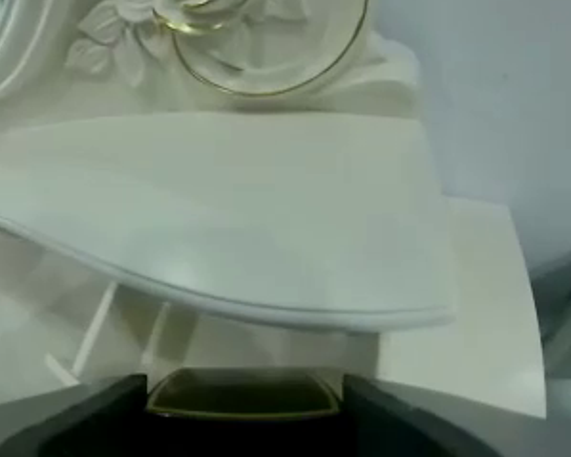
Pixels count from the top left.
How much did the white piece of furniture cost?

Can't tell from the photo.

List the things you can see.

White furniture with a curved top, carved flower decoration with gold trim, a compartment with dividers, a pale wall, and dark gripper parts.

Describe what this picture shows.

A robot's wrist or gripper camera looks down at a glossy white piece of furniture with carved flowers and gold trim, with a divided compartment open beneath its top.

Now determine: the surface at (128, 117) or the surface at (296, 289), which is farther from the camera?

The surface at (128, 117)

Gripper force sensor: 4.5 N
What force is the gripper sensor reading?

The gripper force sensor reads 4.5 N.

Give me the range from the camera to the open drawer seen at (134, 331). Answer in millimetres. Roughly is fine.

~156 millimetres

